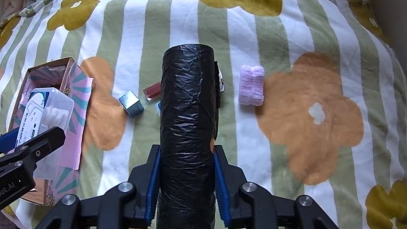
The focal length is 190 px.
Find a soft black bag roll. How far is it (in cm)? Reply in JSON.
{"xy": [188, 155], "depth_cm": 10.1}
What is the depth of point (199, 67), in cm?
11.3
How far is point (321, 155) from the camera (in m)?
0.298
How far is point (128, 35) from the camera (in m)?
0.469
